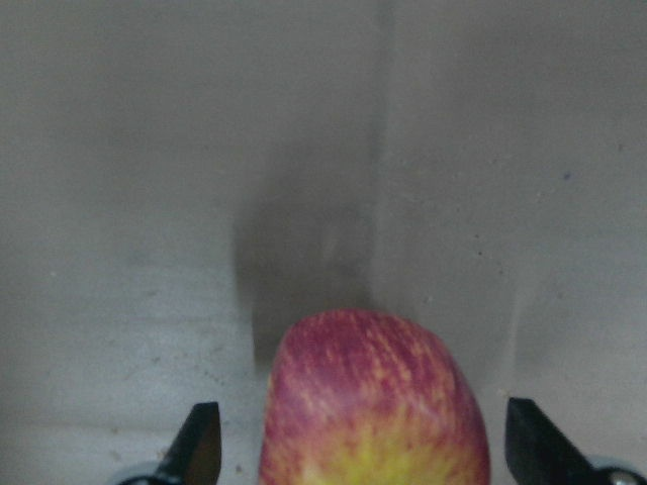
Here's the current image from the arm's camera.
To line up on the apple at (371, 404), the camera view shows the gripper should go up.
